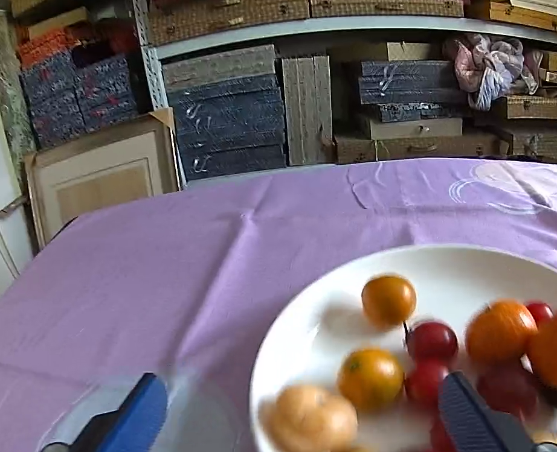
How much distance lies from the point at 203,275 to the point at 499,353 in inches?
11.26

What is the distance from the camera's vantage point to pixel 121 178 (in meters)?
1.233

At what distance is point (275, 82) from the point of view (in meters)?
1.212

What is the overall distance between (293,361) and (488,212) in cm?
32.8

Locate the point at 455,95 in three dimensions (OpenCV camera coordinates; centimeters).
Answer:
(61.7, -48.6, 116.6)

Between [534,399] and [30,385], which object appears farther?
[30,385]

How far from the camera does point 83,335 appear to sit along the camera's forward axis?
1.025ft

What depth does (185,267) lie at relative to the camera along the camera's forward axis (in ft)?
1.297

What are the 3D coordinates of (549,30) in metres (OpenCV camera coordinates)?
(0.978, -0.783, 0.971)

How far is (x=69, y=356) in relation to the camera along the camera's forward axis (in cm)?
28.8

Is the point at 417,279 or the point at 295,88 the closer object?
the point at 417,279

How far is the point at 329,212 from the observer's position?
0.462 metres

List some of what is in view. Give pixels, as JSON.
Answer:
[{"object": "clear glass plate", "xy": [182, 443]}]

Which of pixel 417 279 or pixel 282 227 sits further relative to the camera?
pixel 282 227

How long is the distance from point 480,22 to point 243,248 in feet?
4.021

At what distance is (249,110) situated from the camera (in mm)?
1260

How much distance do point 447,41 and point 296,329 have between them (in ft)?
4.506

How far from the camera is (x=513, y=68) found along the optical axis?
1.034 meters
